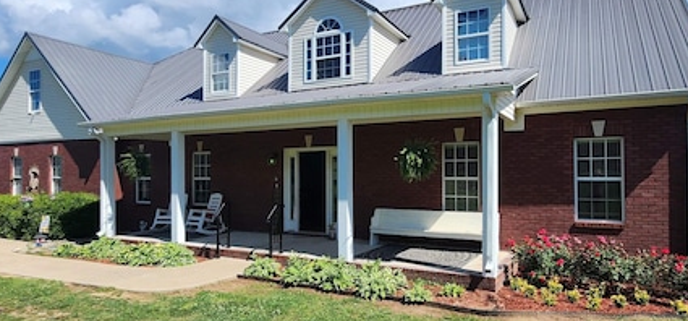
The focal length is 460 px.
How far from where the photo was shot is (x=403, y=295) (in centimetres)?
702

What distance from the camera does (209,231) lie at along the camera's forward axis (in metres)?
13.7

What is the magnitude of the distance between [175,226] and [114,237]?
2268 mm

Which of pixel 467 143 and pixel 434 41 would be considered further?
pixel 434 41

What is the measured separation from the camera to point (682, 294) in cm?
654

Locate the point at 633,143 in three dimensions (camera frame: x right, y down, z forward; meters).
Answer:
(5.31, -0.31, 7.99)

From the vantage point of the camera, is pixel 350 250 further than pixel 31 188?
No

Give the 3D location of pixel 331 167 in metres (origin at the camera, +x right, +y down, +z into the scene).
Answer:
(-0.30, 0.19, 12.13)

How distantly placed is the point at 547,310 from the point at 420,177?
11.5 feet

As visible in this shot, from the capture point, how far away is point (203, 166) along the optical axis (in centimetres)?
1452

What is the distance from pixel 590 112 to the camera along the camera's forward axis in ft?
27.5

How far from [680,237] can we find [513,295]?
3417 mm

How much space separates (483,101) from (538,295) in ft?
10.2

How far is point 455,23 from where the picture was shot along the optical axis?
10055mm

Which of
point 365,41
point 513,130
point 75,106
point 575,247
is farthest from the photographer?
point 75,106

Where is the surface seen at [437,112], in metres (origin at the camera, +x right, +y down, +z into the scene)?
(1.63, -0.82, 7.81)

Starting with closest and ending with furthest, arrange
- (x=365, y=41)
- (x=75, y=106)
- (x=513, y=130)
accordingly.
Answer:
(x=513, y=130)
(x=365, y=41)
(x=75, y=106)

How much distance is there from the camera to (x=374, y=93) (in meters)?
8.88

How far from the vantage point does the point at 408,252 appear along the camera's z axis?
931cm

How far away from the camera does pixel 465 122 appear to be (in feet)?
32.1

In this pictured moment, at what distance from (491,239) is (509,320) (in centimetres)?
152

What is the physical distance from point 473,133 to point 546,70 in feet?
6.47

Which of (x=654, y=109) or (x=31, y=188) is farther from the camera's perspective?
(x=31, y=188)
